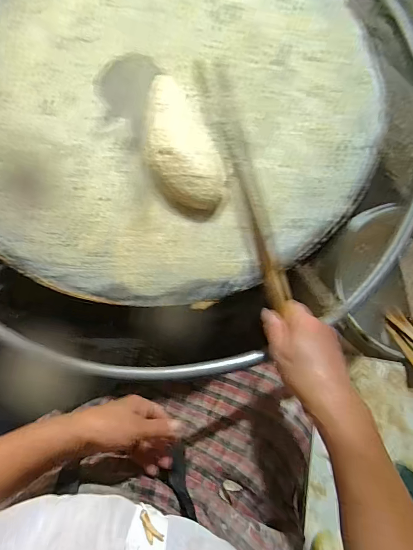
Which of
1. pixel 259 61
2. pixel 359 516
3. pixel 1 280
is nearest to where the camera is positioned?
pixel 359 516

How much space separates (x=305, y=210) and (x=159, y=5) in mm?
391

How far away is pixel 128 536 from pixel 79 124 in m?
0.499

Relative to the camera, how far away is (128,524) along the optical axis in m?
0.237

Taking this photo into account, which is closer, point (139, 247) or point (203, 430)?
point (139, 247)

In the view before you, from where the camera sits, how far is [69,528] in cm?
20.8

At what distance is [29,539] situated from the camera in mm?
195

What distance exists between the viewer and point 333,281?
0.666 metres

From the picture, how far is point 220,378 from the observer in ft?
1.815

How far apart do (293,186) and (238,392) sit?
0.306 m

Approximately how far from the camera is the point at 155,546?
229mm

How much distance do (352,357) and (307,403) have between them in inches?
12.28

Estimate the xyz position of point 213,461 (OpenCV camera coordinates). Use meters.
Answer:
(0.008, 0.265, 0.474)

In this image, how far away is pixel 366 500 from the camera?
0.303m

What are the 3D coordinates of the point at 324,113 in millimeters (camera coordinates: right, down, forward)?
(159, -221, 535)

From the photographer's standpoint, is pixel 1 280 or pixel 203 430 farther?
pixel 1 280

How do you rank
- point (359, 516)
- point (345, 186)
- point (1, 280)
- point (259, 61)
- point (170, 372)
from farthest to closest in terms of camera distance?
1. point (1, 280)
2. point (259, 61)
3. point (345, 186)
4. point (170, 372)
5. point (359, 516)

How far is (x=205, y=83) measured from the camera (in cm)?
51.8

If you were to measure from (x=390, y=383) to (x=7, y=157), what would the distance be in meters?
0.696

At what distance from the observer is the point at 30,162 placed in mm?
480

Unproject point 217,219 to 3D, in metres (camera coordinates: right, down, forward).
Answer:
(0.010, -0.070, 0.473)

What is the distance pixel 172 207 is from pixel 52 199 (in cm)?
16.6
